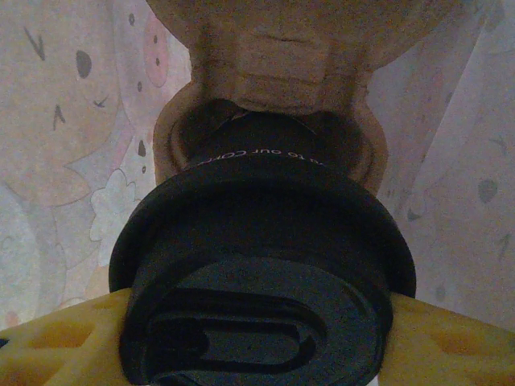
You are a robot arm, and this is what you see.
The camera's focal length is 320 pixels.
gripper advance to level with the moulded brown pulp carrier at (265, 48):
5.5 cm
